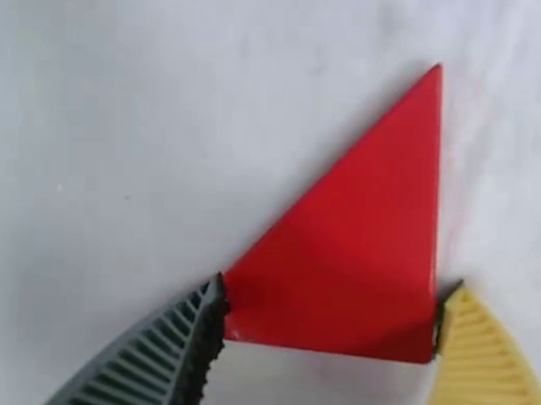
How far from the camera would you say the red triangle located at x=353, y=259 is in cm? Format: JSON -> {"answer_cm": 12}
Which lies at a shorter distance from the camera: the spot at x=390, y=54 or the spot at x=83, y=352? Format: JSON -> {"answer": "spot at x=390, y=54"}
the camera and the spot at x=211, y=89 less than 5.4 centimetres apart? Format: JSON -> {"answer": false}
How far apart, point to point, are the spot at x=173, y=17 and the red triangle located at x=353, y=259 in cm? Format: JSON -> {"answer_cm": 8}
The spot at x=503, y=192 is how far from the camera in cm? Format: JSON -> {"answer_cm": 11}
